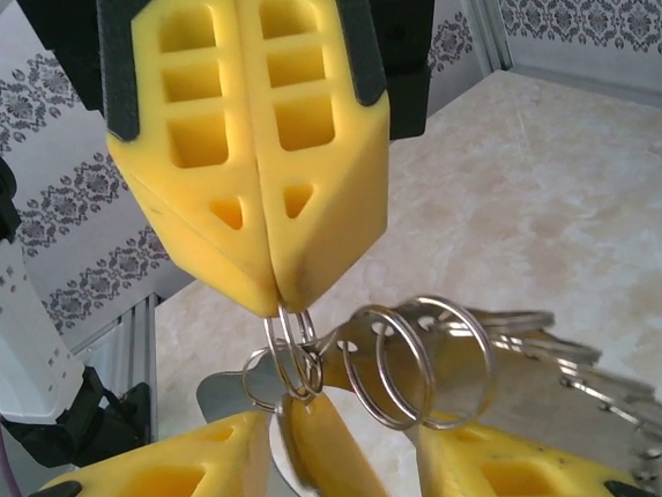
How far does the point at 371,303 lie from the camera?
541 mm

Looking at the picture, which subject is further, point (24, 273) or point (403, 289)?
point (403, 289)

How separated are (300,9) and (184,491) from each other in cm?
8.9

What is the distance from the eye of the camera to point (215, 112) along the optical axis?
0.267 feet

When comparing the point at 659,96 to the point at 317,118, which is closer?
the point at 317,118

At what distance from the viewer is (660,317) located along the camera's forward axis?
35.3 centimetres

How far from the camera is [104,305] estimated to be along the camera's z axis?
30.95 inches

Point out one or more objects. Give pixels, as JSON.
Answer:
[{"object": "key", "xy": [325, 460]}, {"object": "whole keyring", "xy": [527, 379]}]

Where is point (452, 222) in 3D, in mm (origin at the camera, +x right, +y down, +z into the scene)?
(149, -32, 554)

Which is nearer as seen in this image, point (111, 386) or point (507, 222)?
point (507, 222)

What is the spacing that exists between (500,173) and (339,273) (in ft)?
1.76

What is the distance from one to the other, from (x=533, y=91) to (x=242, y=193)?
704 millimetres

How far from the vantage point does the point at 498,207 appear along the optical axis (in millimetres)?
532

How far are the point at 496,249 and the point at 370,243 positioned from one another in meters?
0.43

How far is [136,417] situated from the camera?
0.57 metres

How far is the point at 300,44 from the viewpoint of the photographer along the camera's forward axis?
8.5 centimetres

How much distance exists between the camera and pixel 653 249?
0.40 metres

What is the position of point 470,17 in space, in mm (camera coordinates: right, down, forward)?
(233, -384, 759)
